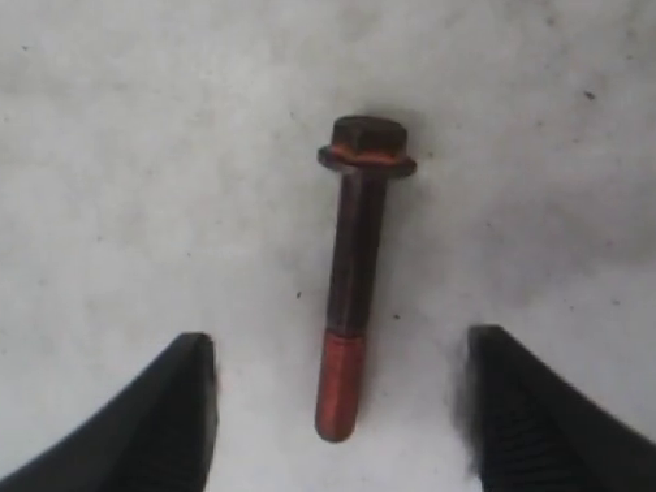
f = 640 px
3D dist the bolt at (357, 267) to the white counter at (78, 109)	7.6 centimetres.
the surface at (39, 35) camera distance	14.6 centimetres.
point-to-point distance the surface at (288, 13)–the surface at (246, 22)	1.0 centimetres.
sensor-to-white counter at (78, 109) distance	14.9 centimetres.
